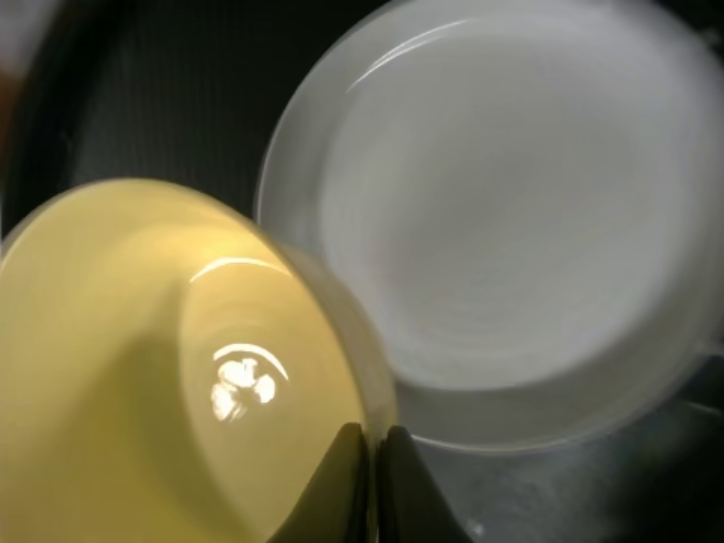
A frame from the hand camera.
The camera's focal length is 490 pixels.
What is the depth value of pixel (x=270, y=59)? Reply in plain English.
20.4 cm or so.
Work out how much farther pixel (x=450, y=230) lies from the camera than pixel (x=39, y=358) does. Reply in plain English.
6.2 cm, approximately.
please estimate depth for pixel (x=380, y=82)
Reply in plain English.
Looks like 19.5 cm.
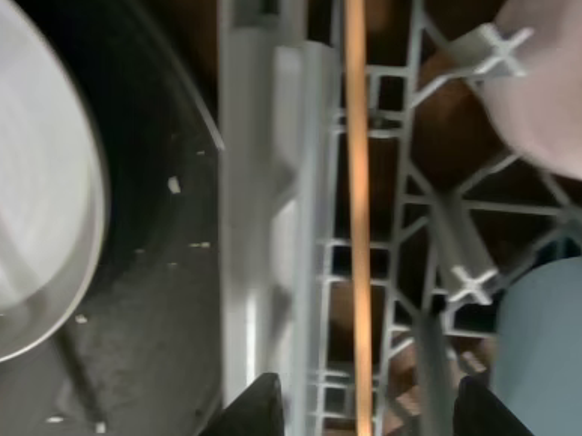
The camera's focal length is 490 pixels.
What is the depth value of pixel (x=235, y=99)? Reply in plain English.
10.6 cm or so.
please estimate depth for pixel (x=125, y=127)
Reply in plain English.
Looks like 21.7 cm.
